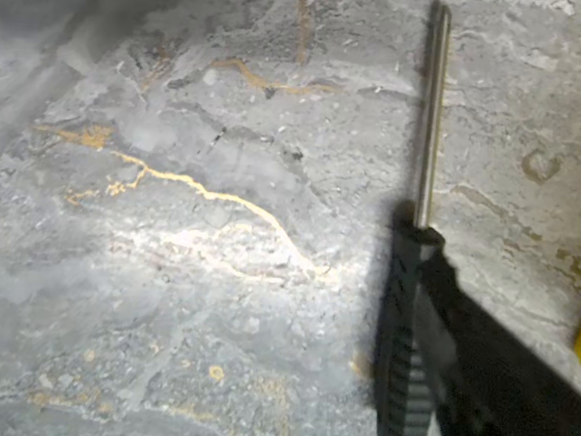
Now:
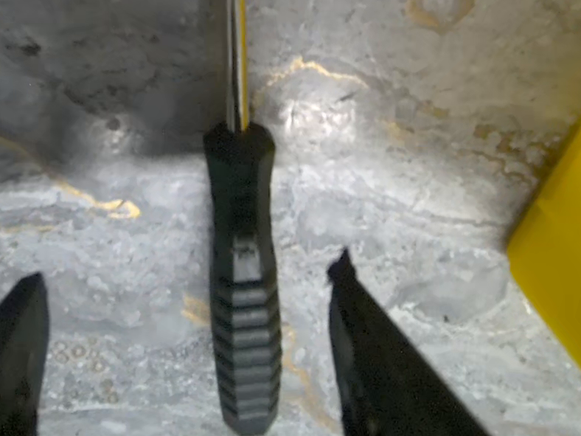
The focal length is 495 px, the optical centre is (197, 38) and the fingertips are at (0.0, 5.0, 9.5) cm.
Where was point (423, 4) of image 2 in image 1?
[530, 164]
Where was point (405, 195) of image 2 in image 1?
[510, 293]
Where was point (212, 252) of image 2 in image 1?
[381, 317]
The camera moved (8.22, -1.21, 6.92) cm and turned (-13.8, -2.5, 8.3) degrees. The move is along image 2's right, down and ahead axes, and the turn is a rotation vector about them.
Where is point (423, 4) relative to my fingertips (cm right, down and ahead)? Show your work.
Same point in image 1: (530, 164)
Lens distortion: small
Corrected for the turn = (530, 164) rotated by (13.8, 2.5, -8.3) degrees = (562, -6)
Shift in x = 562 − 423 = 139 px
Pixels from centre = 562 − 197 = 365 px
Depth = (focal length × move right − pixels from centre × move ahead) / shift = (495 × 8.22 − 365 × 6.92) / 139 = (4068.9 − 2525.8) / 139 = 1543.1 / 139 = 11.1 cm
Right of the camera = (x − centre x) × depth / focal length = (423 − 197) × 11.1 / 495 = 5.1 cm
Down from the camera = (y − centre y) × depth / focal length = (4 − 38) × 11.1 / 495 = -0.8 cm
From the fingertips = (right, down, depth) − fingertips = (5.1, -0.8, 11.1) − (0.0, 5.0, 9.5) = (5.1, -5.8, 1.6) cm
Between the fingers? no
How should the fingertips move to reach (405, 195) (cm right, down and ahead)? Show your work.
Same point in image 1: (510, 293)
Lens distortion: small
Corrected for the turn = (510, 293) rotated by (13.8, 2.5, -8.3) degrees = (539, 117)
Shift in x = 539 − 405 = 134 px
Pixels from centre = 539 − 197 = 342 px
Depth = (focal length × move right − pixels from centre × move ahead) / shift = (495 × 8.22 − 342 × 6.92) / 134 = (4068.9 − 2366.64) / 134 = 1702.26 / 134 = 12.7 cm
Right of the camera ≈ 5.3 cm
Down from the camera ≈ 3.8 cm
From the fingertips = (right, down, depth) − fingertips = (5.3, 3.8, 12.7) − (0.0, 5.0, 9.5) = (5.3, -1.2, 3.2) cm
Between the fingers? no
